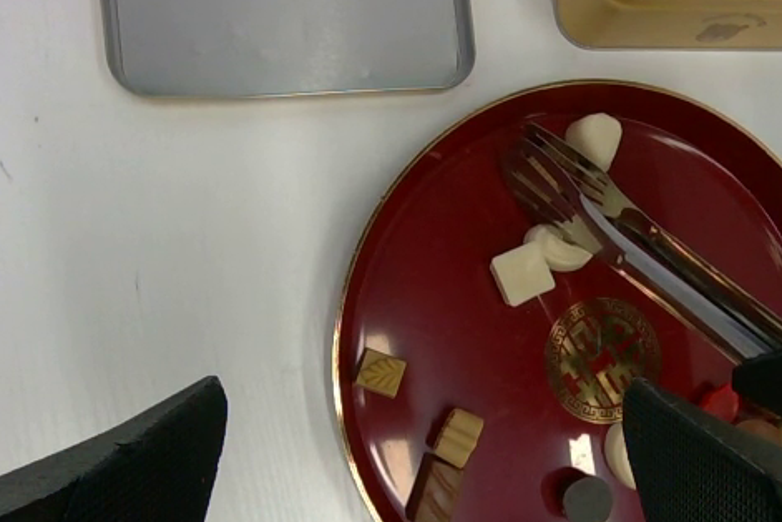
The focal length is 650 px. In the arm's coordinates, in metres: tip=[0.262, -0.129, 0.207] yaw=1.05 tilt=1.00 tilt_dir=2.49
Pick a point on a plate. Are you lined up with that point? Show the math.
Plate: pixel (542, 368)
Spot straight below the gripper: (355, 391)
Gap right in the image: about 0.101 m
Gap up in the image: about 0.012 m
Image right, in the arm's axes = (cos(yaw), sin(yaw)) = (cos(1.05), sin(1.05)) = (0.498, 0.867)
Image up, in the arm's axes = (-sin(yaw), cos(yaw)) = (-0.867, 0.498)
Move = gap right * image right + gap up * image up = 0.101 * (0.498, 0.867) + 0.012 * (-0.867, 0.498) = (0.040, 0.094) m
Goal = tip + move = (0.262, -0.129) + (0.040, 0.094) = (0.302, -0.035) m
Length of the move = sqrt(0.040^2 + 0.094^2) = 0.102 m
Lined up (within 0.02 m)? 0.102 >= 0.02, so no
